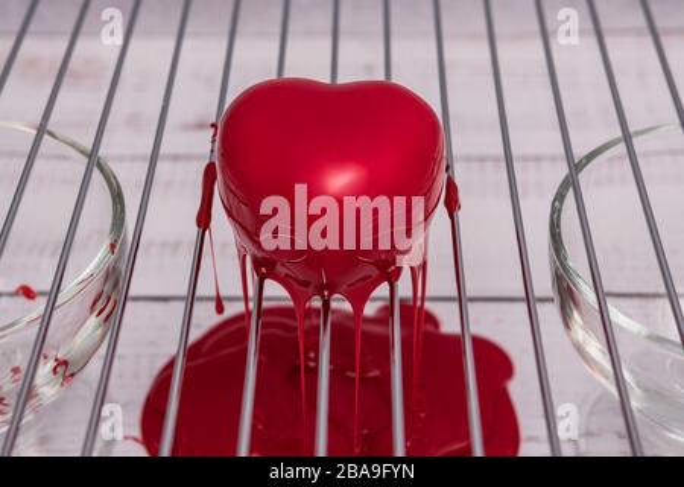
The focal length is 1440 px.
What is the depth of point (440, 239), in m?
0.678
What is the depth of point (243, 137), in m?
0.478
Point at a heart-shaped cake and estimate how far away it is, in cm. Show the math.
Location: (330, 181)
Opposite edges: (219, 143), (430, 216)
Apparent span = √((430 - 219)² + (216 - 143)²) = 223 px
Actual span ≈ 7.4 cm
Depth = focal length · actual span / apparent span = 1440 · 7.4 / 223 = 47.8 cm
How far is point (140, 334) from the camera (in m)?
0.638
